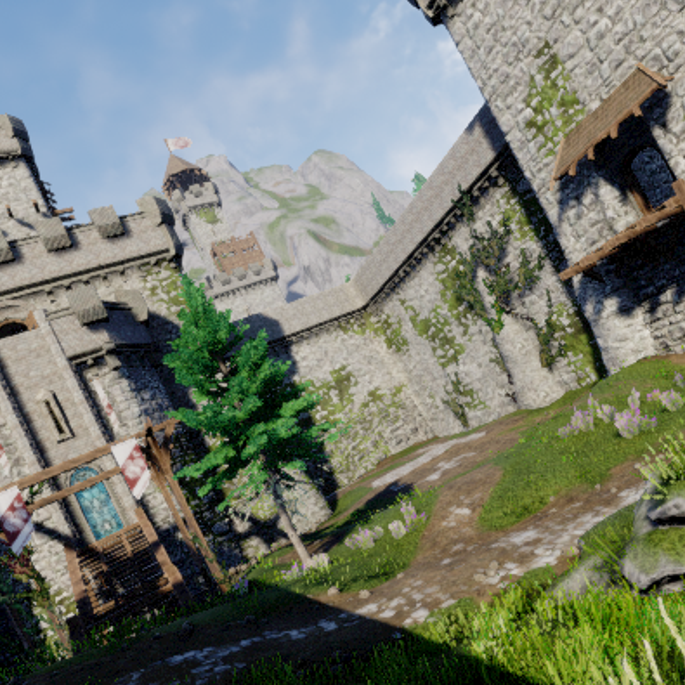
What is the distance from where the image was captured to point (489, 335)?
121 feet

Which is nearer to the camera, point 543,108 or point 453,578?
point 453,578

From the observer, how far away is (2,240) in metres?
34.1

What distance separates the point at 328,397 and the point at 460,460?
18414 millimetres

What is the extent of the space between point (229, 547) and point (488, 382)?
20.3 meters

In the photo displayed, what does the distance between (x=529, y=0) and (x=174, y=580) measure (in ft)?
84.8

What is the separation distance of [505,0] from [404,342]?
26820 millimetres

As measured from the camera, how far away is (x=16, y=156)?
1896 inches

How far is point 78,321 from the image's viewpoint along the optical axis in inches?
1198

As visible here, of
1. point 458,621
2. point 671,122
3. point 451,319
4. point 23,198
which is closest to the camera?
point 458,621

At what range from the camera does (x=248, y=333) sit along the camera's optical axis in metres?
45.8

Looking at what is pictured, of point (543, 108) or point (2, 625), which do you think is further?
point (2, 625)

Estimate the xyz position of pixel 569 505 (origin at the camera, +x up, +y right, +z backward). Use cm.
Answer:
(-414, 575, -1311)

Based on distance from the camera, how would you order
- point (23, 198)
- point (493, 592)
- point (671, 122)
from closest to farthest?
point (493, 592)
point (671, 122)
point (23, 198)

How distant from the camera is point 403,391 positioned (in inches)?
1917

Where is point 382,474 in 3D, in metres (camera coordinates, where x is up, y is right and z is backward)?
(-9.27, 2.90, -37.68)

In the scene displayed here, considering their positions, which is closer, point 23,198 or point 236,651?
point 236,651

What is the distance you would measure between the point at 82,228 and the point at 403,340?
24231 mm

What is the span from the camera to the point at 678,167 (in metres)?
19.6

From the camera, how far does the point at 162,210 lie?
37.7 meters

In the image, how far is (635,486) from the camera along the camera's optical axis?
11.9 m

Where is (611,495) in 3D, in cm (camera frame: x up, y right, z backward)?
(-364, 640, -1224)

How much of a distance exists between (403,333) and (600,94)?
26914 mm
